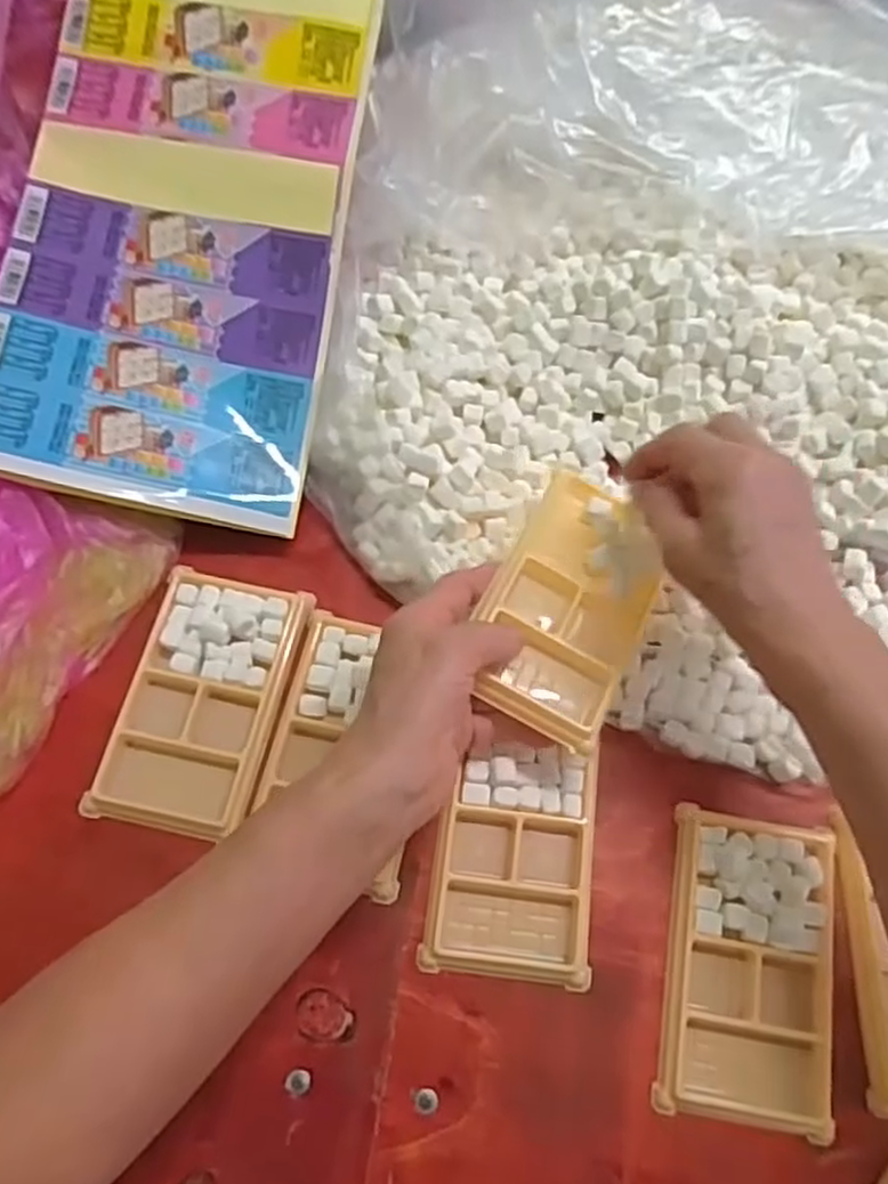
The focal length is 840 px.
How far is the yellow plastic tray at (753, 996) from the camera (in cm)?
40.1
